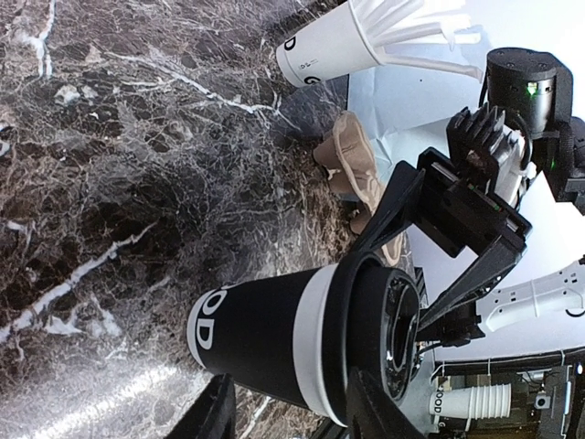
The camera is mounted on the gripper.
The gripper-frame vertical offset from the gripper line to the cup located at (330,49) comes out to thirteen centimetres up.
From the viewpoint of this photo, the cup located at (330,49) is thirty centimetres away.
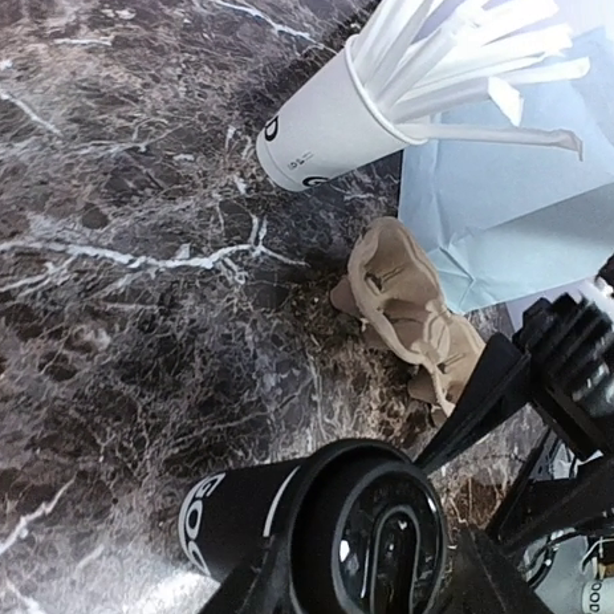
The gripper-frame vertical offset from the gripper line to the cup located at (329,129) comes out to eight centimetres up.
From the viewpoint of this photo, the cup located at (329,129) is twenty-eight centimetres away.
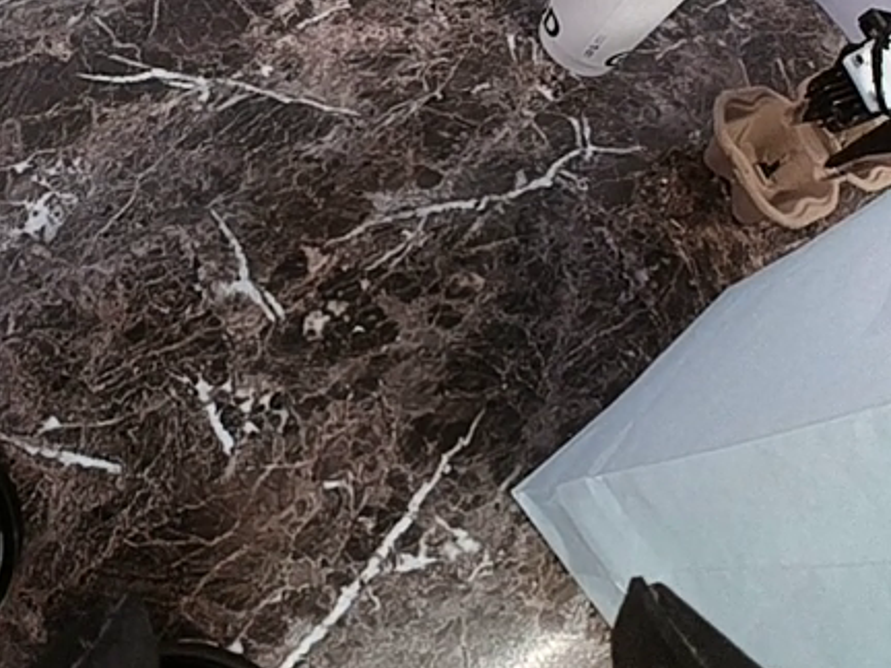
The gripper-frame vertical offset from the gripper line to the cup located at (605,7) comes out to seven centimetres up.
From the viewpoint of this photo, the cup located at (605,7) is forty centimetres away.
